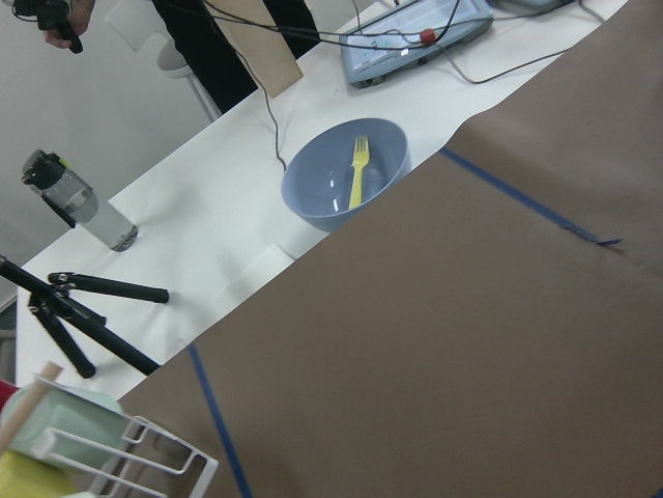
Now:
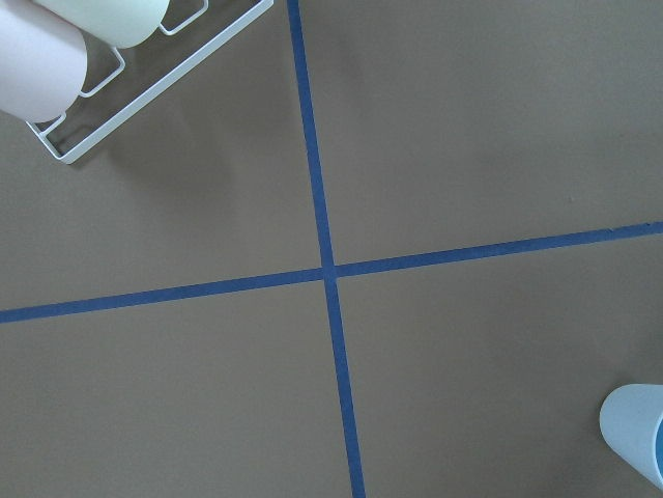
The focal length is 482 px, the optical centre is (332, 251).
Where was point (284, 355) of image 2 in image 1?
out of view
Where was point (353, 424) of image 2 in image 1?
out of view
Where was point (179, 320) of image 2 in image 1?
out of view
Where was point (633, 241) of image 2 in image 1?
out of view
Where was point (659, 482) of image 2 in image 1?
out of view
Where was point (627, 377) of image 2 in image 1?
out of view
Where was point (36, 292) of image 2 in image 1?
out of view
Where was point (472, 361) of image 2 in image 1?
out of view
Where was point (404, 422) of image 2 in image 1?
out of view
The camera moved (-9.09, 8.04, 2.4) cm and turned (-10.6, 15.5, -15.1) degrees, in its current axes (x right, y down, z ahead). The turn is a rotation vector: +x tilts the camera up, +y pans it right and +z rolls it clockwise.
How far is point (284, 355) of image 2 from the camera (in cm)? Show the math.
Same point in image 1: out of view, so can't triangulate
Estimated depth: about 38.9 cm
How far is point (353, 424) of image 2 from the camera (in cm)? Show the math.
Same point in image 1: out of view, so can't triangulate
Estimated depth: about 38.4 cm
